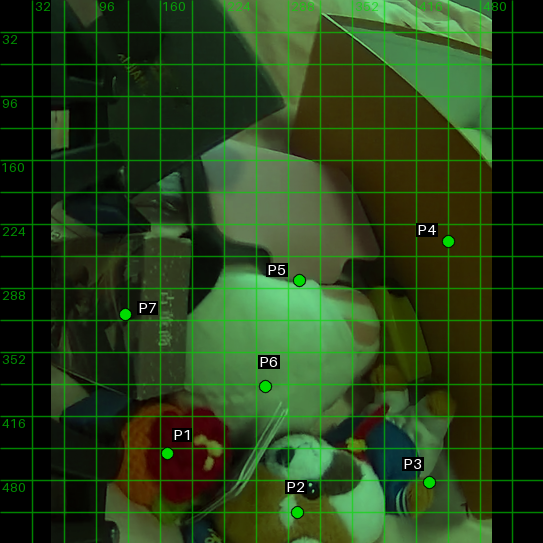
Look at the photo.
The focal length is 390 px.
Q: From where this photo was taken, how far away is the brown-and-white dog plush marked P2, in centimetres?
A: Roughly 11 cm from the viewpoint.
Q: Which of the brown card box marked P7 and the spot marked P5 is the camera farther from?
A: I think the spot marked P5.
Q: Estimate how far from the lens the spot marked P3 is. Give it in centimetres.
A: Its depth is about 13 cm.
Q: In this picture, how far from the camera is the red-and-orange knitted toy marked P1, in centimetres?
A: 12 cm, roughly.
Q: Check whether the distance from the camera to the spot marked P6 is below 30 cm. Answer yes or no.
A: Yes.
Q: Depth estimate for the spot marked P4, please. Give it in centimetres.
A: Maybe 17 cm.
